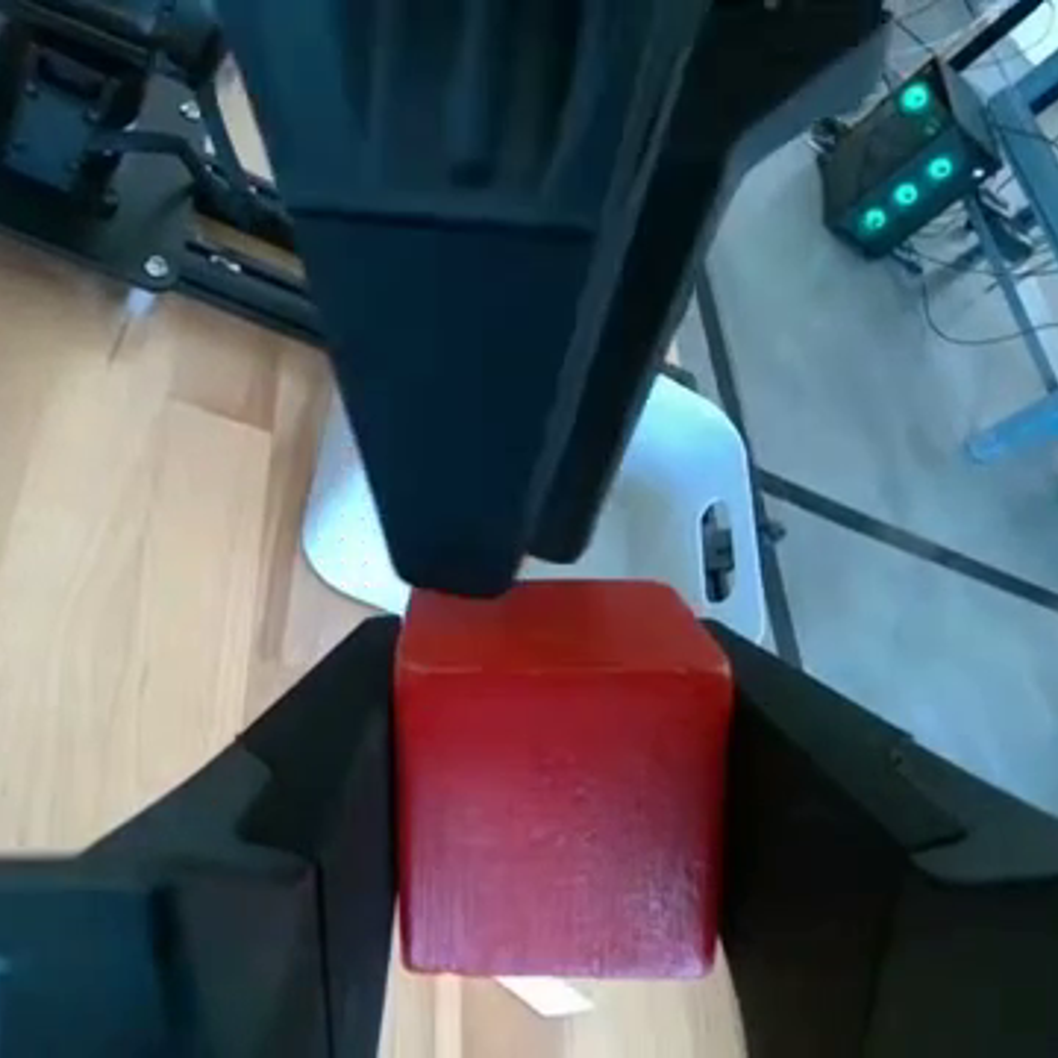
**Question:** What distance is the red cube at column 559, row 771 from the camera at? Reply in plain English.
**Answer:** From where the picture was taken, the red cube at column 559, row 771 is about 8.7 cm away.

